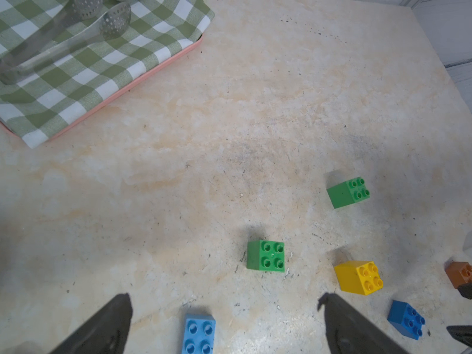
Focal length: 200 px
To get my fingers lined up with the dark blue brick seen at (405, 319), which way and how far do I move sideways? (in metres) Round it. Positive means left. -0.25
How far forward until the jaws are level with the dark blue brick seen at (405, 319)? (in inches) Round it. 4
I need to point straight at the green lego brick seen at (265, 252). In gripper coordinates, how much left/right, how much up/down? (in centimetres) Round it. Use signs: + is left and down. (-5, 7)
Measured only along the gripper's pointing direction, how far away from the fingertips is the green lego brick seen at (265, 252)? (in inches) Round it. 4
